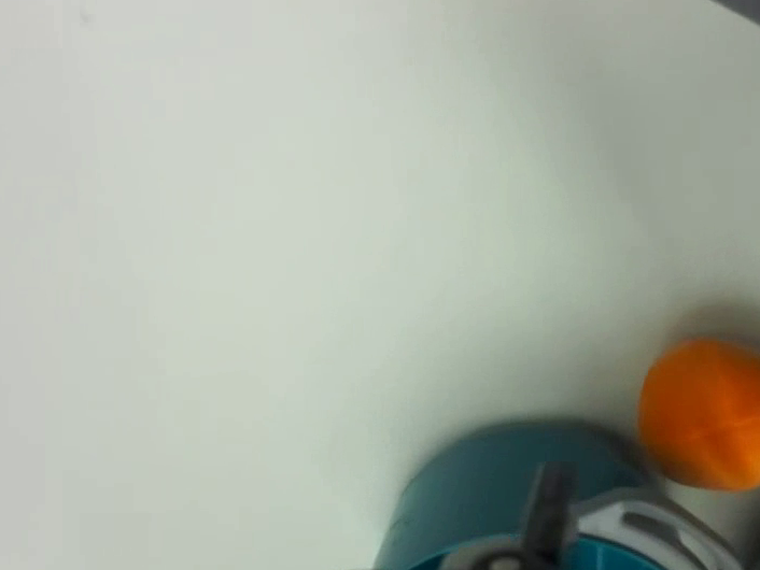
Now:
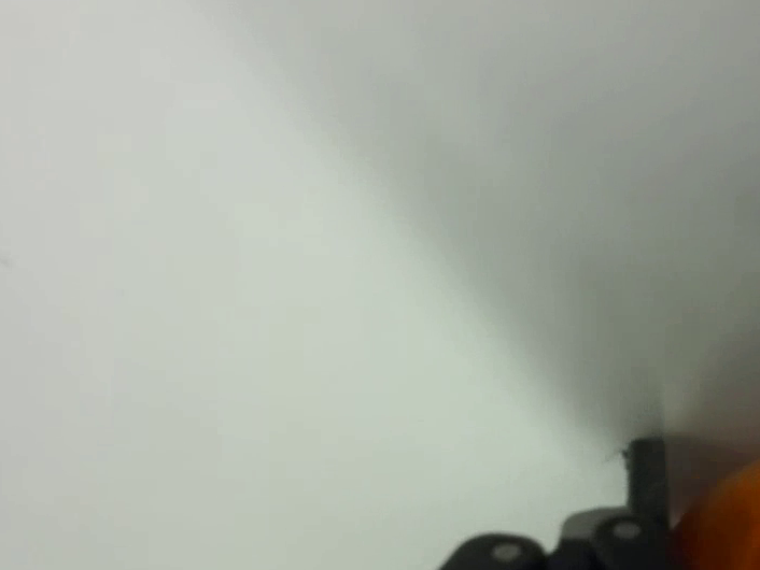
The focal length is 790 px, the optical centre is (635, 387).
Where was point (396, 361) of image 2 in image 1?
[369, 149]
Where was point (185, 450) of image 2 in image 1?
[195, 183]
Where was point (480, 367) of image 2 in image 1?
[427, 165]
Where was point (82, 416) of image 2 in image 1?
[117, 141]
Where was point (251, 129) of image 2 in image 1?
out of view
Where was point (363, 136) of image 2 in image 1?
out of view
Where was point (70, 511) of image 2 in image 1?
[88, 213]
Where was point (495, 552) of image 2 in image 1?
on the gripper
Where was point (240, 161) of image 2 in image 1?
out of view
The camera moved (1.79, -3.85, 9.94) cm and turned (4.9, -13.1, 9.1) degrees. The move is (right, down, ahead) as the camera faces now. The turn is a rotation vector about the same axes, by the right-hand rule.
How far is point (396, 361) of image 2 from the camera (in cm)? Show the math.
In image 1: (369, 149)
Lens distortion: small
Corrected for the turn = (369, 149) rotated by (-4.9, 13.1, -9.1) degrees = (535, 259)
Parallax in x = 535 - 396 = 139 px
Pixels from centre = 535 - 635 = -100 px
Depth = (focal length · move right - pixels from centre · move ahead) / parallax = (790 · 1.79 - (-100) · 9.94) / 139 = (1414.1 - (-994)) / 139 = 2408.1 / 139 = 17.3 cm
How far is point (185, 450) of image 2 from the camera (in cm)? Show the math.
In image 1: (195, 183)
Lens distortion: small
Corrected for the turn = (195, 183) rotated by (-4.9, 13.1, -9.1) degrees = (394, 320)
Parallax in x = 394 - 185 = 209 px
Pixels from centre = 394 - 635 = -241 px
Depth = (focal length · move right - pixels from centre · move ahead) / parallax = (790 · 1.79 - (-241) · 9.94) / 209 = (1414.1 - (-2395.54)) / 209 = 3809.64 / 209 = 18.2 cm
